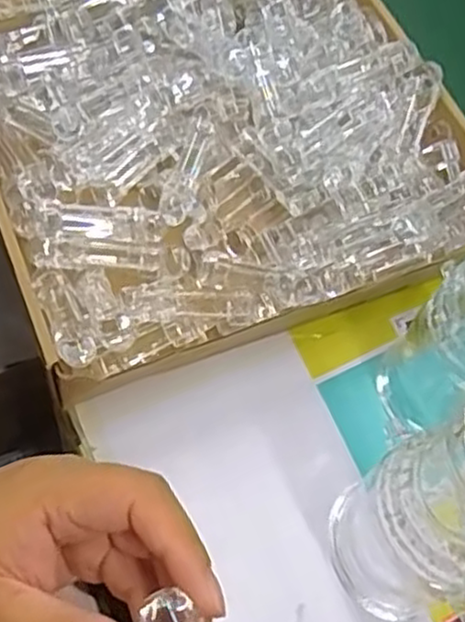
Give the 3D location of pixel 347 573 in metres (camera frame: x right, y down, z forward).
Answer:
(0.064, 0.147, 0.407)

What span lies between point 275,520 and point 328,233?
0.174 m

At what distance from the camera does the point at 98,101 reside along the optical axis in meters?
0.488

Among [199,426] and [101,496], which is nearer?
[101,496]

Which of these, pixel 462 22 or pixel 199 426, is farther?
pixel 462 22

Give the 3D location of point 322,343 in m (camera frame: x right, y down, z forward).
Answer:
(0.058, 0.021, 0.479)

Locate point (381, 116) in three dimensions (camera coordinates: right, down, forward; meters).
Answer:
(0.096, -0.126, 0.485)

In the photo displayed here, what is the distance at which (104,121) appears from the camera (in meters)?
0.480

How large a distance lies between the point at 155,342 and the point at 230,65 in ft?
0.656

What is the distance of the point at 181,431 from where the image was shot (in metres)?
0.434

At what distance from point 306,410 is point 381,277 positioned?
0.093 m

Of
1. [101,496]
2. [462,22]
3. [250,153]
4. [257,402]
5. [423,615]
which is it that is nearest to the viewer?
[101,496]

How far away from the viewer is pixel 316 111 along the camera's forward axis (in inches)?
19.22

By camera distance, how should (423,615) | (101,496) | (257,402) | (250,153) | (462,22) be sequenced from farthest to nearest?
(462,22) → (250,153) → (257,402) → (423,615) → (101,496)

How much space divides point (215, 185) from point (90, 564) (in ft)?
1.015

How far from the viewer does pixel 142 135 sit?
1.593 ft

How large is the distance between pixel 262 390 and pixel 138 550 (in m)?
0.210

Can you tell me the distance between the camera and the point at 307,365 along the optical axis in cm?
47.0

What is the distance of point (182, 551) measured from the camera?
22.3cm

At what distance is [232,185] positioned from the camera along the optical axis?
1.669 feet

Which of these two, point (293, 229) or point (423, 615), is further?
point (293, 229)

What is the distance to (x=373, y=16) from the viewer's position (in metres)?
0.549

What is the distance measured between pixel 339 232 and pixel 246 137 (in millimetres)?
109
